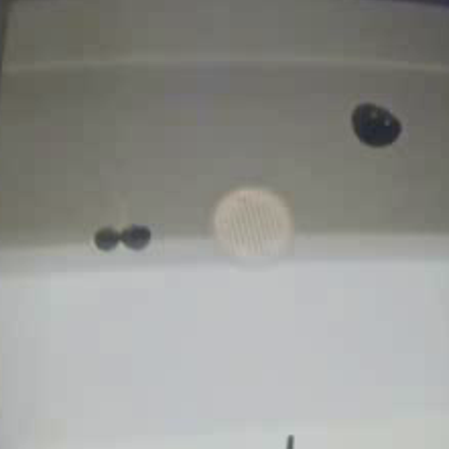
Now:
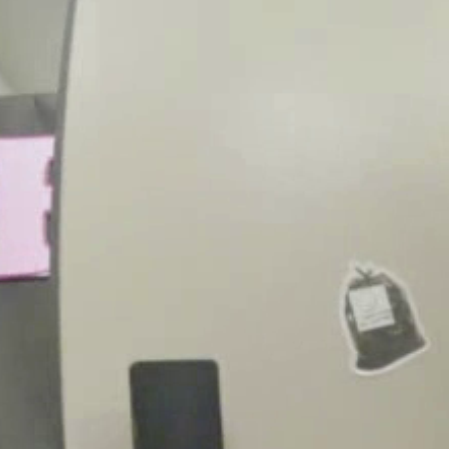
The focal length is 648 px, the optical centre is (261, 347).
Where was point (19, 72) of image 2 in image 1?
out of view
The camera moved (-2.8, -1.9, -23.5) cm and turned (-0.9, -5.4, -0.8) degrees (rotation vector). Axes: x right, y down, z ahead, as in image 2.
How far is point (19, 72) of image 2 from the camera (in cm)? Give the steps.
Match in image 1: out of view, so can't triangulate
Depth ≈ 248.7 cm
